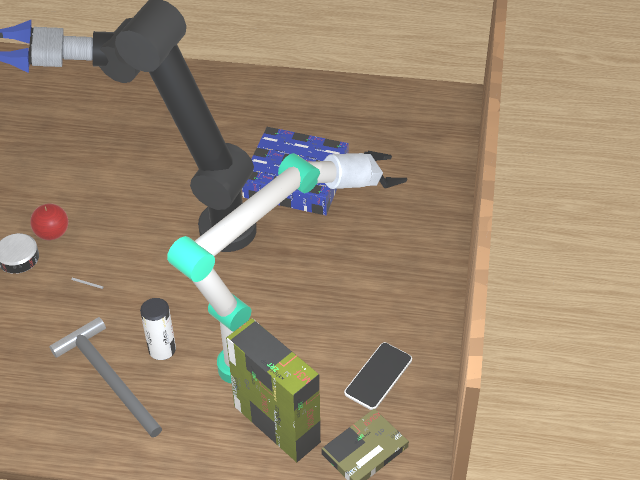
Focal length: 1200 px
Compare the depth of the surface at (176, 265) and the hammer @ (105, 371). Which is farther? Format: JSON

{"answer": "hammer @ (105, 371)"}

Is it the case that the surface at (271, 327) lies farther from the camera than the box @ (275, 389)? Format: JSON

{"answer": true}

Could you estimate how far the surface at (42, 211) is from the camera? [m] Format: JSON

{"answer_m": 2.46}

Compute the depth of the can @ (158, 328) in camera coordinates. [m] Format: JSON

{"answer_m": 2.22}

